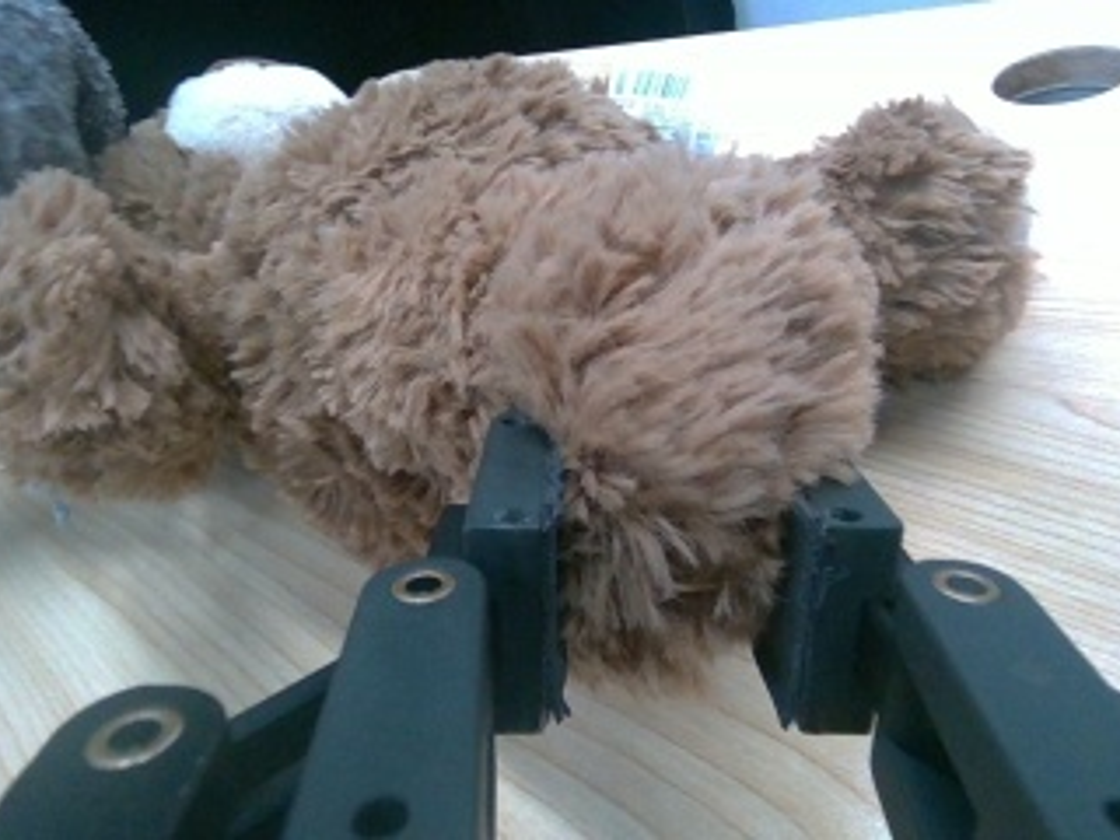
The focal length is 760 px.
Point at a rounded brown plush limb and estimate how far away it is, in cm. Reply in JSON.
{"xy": [92, 400], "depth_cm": 18.2}
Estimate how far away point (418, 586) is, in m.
0.073
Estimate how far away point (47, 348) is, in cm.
17.8
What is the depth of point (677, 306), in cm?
9.0
